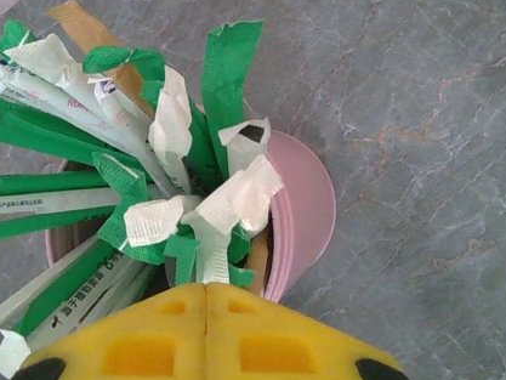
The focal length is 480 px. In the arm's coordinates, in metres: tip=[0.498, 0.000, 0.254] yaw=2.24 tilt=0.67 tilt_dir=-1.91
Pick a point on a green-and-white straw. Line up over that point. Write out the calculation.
Green-and-white straw: pixel (216, 230)
Going straight down, the gripper lands at: (349, 216)
Error right in the image ≈ -0.004 m
Error up in the image ≈ 0.014 m, after correcting for the viewing angle (in raw pixels, the point is below the landing spot)
Image right, in the arm's axes = (cos(yaw), sin(yaw)) = (cos(2.24), sin(2.24)) = (-0.620, 0.784)
Image up, in the arm's axes = (-sin(yaw), cos(yaw)) = (-0.784, -0.620)
Move = error right * image right + error up * image up = -0.004 * (-0.620, 0.784) + 0.014 * (-0.784, -0.620) = (-0.008, -0.012) m
New position = tip + move = (0.498, 0.000) + (-0.008, -0.012) = (0.490, -0.012) m
Length of the move = sqrt((-0.008)^2 + (-0.012)^2) = 0.014 m
Lined up before the move (within 0.02 m)? 0.014 < 0.02, so yes
